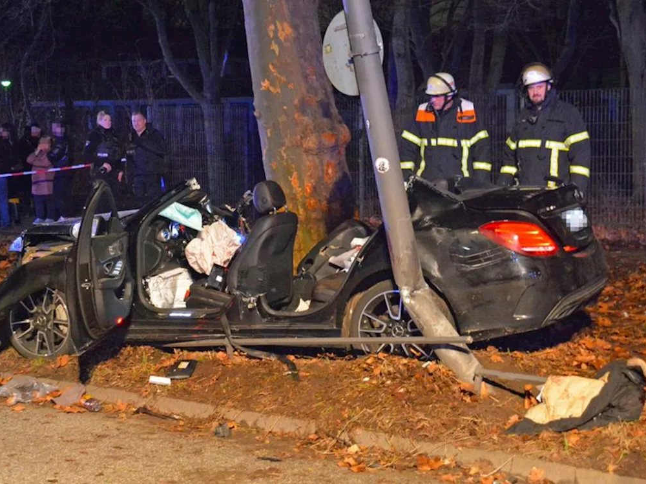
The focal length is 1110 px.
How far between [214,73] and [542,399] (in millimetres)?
21167

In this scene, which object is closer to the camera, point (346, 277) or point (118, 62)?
point (346, 277)

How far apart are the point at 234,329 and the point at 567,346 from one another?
238 centimetres

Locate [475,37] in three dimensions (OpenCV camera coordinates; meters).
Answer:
(3.90, -5.22, 28.34)

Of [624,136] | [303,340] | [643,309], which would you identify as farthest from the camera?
[624,136]

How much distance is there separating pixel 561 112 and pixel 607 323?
1.73 metres

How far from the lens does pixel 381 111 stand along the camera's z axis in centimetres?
677

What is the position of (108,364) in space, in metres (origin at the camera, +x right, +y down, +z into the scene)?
(-1.63, 0.93, 8.37)

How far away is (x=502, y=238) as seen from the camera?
276 inches

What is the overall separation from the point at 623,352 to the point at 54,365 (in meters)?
4.23

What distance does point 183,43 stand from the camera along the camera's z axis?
140ft

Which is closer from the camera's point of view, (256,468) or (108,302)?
(256,468)

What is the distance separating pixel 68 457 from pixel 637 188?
418 inches

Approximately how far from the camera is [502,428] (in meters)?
6.33

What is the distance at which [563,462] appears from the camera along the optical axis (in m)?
5.77

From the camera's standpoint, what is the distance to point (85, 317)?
7421 millimetres

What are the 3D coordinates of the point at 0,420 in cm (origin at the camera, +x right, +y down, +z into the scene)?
(-218, 120, 744)

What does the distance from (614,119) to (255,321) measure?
903 cm

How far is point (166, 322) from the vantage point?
8.10 metres

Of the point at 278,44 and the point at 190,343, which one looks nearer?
the point at 190,343

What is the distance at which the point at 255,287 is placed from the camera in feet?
26.3

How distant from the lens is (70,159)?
800 inches

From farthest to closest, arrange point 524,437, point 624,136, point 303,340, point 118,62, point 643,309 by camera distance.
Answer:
point 118,62 → point 624,136 → point 643,309 → point 303,340 → point 524,437
